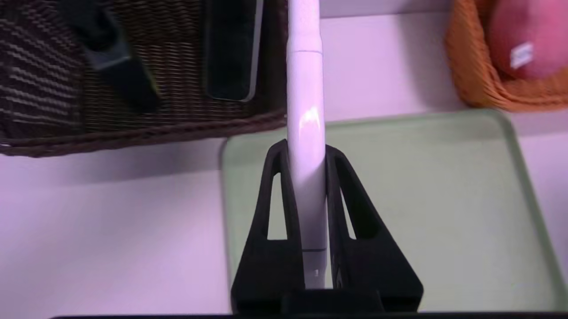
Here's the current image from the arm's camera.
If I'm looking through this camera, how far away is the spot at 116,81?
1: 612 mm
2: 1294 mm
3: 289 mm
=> 3: 289 mm
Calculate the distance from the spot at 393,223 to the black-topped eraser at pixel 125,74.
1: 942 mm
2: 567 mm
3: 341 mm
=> 3: 341 mm
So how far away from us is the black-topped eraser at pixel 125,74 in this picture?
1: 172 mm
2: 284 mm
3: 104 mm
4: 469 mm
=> 2: 284 mm
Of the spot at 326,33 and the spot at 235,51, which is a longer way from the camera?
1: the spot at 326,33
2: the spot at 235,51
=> 1: the spot at 326,33
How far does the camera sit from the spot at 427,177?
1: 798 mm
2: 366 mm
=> 2: 366 mm
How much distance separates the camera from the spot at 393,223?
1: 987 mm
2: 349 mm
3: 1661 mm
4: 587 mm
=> 2: 349 mm
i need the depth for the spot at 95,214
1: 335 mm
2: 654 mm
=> 1: 335 mm
